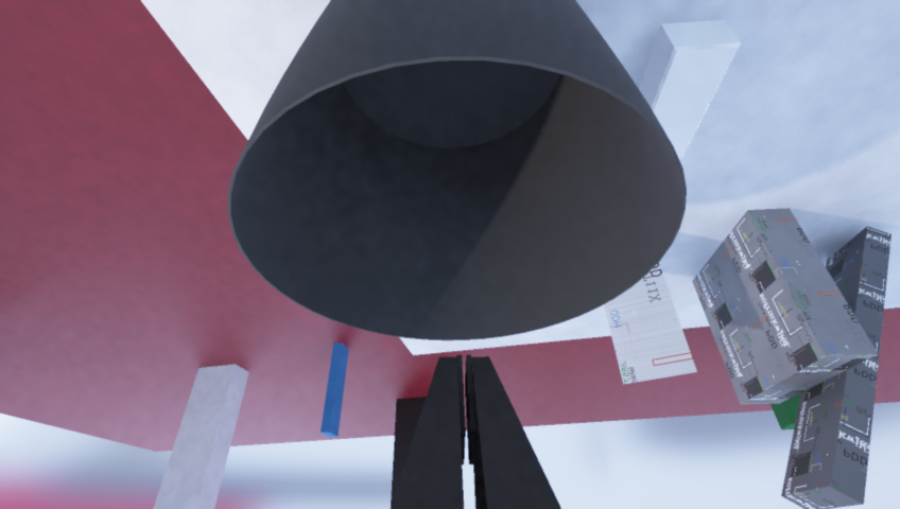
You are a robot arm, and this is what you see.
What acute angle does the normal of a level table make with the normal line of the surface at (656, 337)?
around 90°
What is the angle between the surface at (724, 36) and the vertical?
around 0°
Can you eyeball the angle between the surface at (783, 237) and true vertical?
around 0°
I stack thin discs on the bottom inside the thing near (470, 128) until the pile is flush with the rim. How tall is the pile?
around 140 millimeters
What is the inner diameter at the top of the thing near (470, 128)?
around 167 millimeters
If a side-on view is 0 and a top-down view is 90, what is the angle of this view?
around 35°
